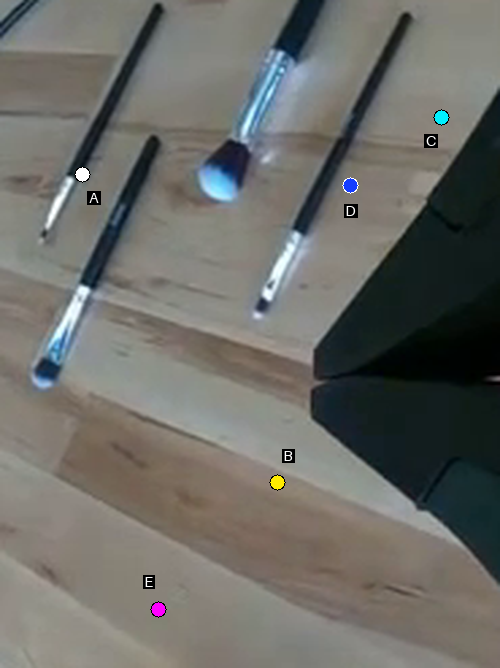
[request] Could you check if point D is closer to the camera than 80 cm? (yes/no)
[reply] yes
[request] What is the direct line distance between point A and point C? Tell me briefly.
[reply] About 20.2 cm.
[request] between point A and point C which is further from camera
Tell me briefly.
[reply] That's point A.
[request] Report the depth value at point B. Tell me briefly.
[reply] 34.8 cm or so.
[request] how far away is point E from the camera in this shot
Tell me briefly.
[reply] Depth: 35.4 cm.
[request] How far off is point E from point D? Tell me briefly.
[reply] That's roughly 19.7 cm.
